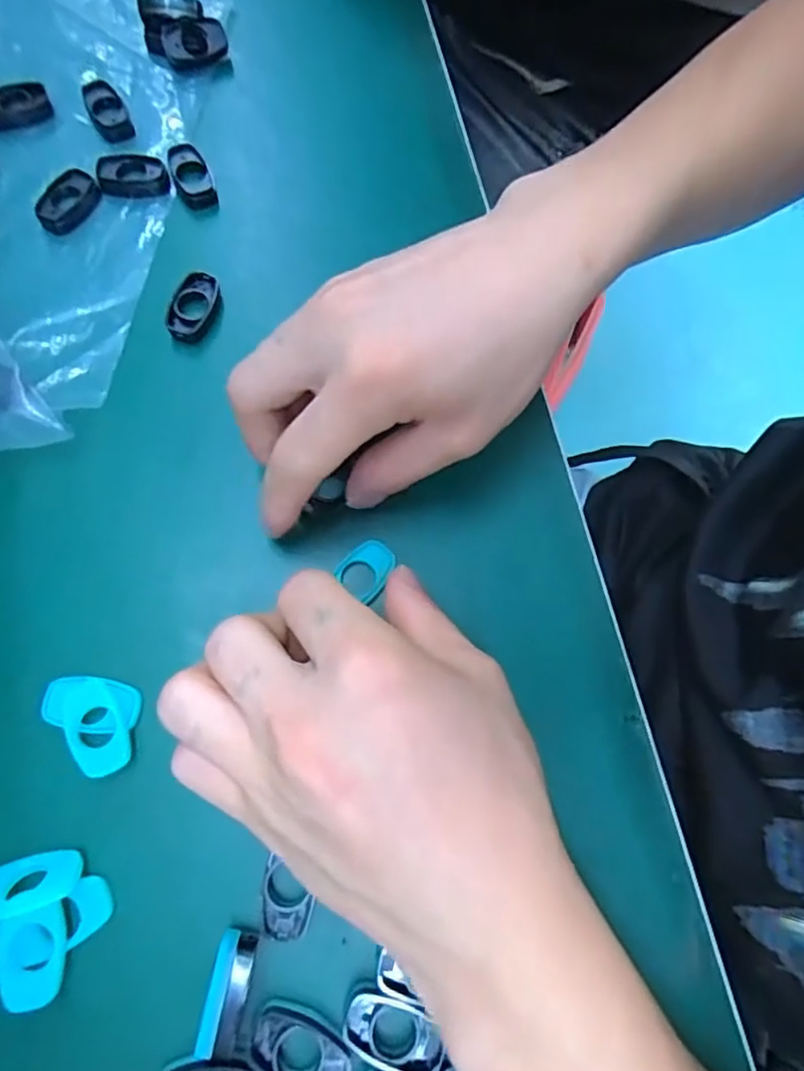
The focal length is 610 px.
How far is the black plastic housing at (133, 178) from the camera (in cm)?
28.8
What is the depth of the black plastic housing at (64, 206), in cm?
28.3
